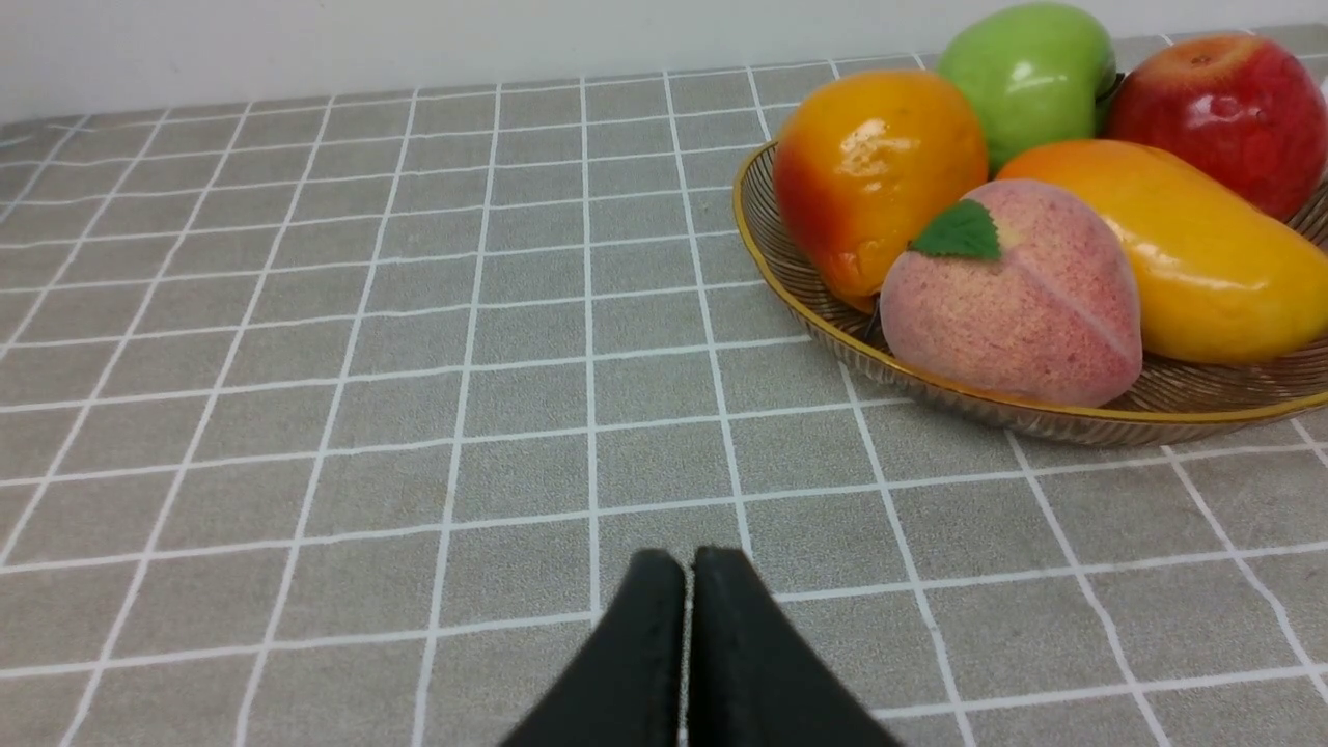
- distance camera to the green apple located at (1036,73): 14.5 in
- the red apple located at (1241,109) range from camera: 13.7 in
